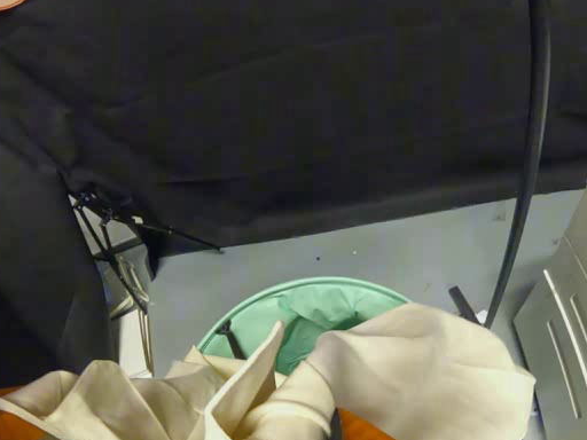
How far is the point at <281, 136> from where the picture was taken?
(1) 88.4 cm
(2) 20.5 cm
(3) 42.6 cm
Answer: 1
Does the point at <118, 33> lie beyond 30 cm of the camera?
(1) No
(2) Yes
Answer: 2
Where along the depth axis is the point at <548, 215>, counting from the camera?
(1) 93.3 cm
(2) 171.4 cm
Answer: 1
So how far away from us is the point at <376, 114> in this picture?
(1) 82.2 cm
(2) 161.6 cm
(3) 115.2 cm
(4) 226.7 cm
Answer: 1
